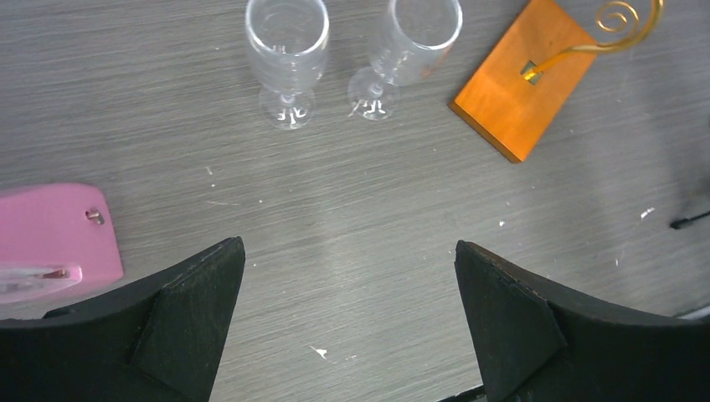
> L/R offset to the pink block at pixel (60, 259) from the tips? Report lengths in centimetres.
24.4 centimetres to the left.
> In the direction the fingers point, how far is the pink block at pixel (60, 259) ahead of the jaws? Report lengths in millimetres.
76 millimetres.
